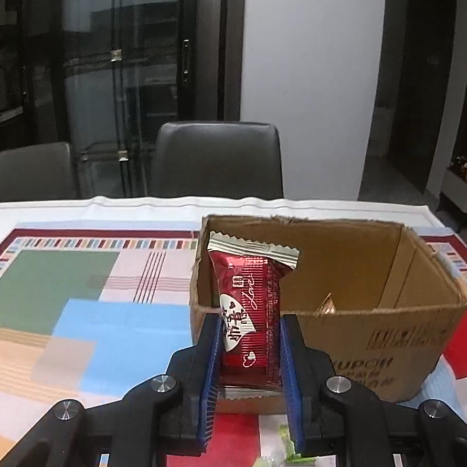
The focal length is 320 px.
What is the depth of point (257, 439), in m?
0.276
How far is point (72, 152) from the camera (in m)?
0.762
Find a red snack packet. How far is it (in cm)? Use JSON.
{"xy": [249, 269], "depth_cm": 11.6}
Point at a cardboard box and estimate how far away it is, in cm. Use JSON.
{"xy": [395, 338], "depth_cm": 23.4}
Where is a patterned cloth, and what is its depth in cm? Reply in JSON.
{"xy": [65, 315], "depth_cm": 39.4}
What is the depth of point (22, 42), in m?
1.128
